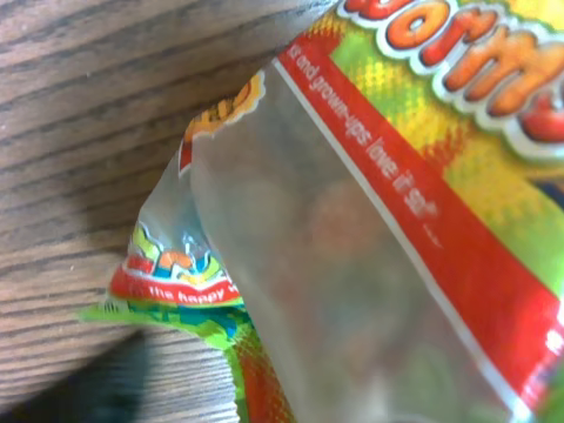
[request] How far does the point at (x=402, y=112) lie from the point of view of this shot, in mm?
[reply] 63 mm
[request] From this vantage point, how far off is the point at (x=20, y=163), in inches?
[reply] 4 in
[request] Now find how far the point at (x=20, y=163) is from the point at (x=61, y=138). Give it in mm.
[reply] 15 mm
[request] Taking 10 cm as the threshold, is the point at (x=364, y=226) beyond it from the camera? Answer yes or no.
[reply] no
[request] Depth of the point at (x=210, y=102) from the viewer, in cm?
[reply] 11 cm
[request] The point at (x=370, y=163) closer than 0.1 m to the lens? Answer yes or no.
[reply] yes
